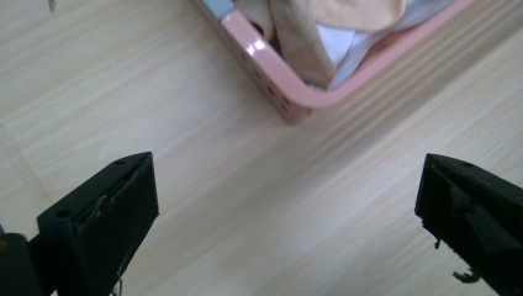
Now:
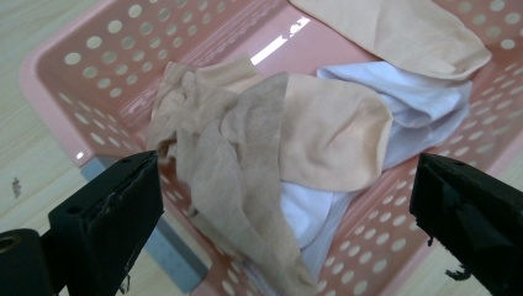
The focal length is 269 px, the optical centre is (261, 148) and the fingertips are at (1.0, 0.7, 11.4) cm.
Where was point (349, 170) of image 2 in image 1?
[373, 8]
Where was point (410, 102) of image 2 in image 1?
out of view
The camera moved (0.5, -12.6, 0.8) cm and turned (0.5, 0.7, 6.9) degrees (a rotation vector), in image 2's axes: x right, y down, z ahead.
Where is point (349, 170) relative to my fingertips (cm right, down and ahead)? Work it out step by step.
Match in image 1: (373, 8)
Lens distortion: small
With the camera's turn undone = (373, 8) rotated by (-0.5, -0.7, -6.9) degrees = (351, -1)
Parallax in y = -1 - 170 = -171 px
Pixels from centre = -1 - 148 = -149 px
Depth = (focal length * move down - pixels from centre * move ahead) / parallax = (269 * (-12.6) - (-149) * 0.8) / (-171) = (-3389.4 - (-119.2)) / (-171) = -3270.2 / (-171) = 19.1 cm
Right of the camera = (x - centre x) * depth / focal length = (349 - 261) * 19.1 / 269 = 6.2 cm
Down from the camera = (y - centre y) * depth / focal length = (170 - 148) * 19.1 / 269 = 1.6 cm
Offset = (right, down, depth) - fingertips = (6.2, 1.6, 19.1) - (1.0, 0.7, 11.4) = (5.2, 0.9, 7.7) cm
Between the fingers? no
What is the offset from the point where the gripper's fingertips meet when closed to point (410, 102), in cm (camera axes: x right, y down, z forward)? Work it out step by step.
Match in image 1: out of view, so can't triangulate
Estimated depth ≈ 18.3 cm
Right of the camera = (x - centre x) * depth / focal length = (410 - 261) * 18.3 / 269 = 10.1 cm
Down from the camera = (y - centre y) * depth / focal length = (102 - 148) * 18.3 / 269 = -3.1 cm
Offset = (right, down, depth) - fingertips = (10.1, -3.1, 18.3) - (1.0, 0.7, 11.4) = (9.1, -3.8, 6.9) cm
Between the fingers? no
